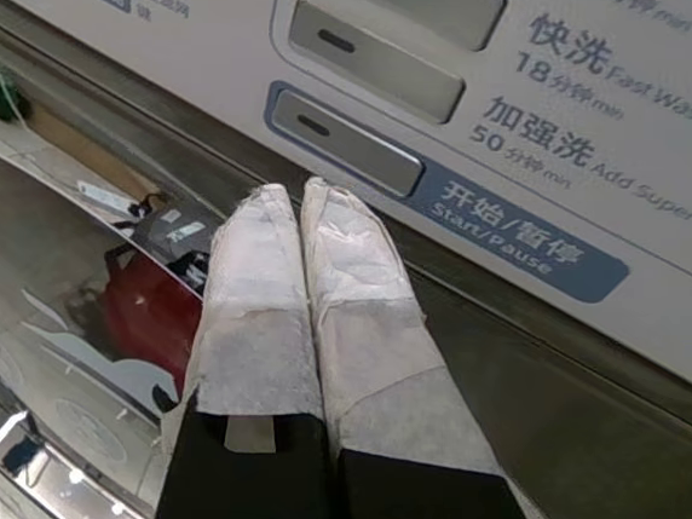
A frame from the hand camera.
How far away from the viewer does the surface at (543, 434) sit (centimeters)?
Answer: 15.4cm
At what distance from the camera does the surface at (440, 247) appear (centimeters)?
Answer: 13.3cm
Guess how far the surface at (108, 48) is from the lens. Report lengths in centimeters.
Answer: 13.4cm
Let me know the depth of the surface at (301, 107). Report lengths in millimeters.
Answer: 124mm
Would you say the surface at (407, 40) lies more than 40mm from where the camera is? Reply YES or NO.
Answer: YES
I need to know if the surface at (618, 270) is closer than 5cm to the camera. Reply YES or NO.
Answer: NO
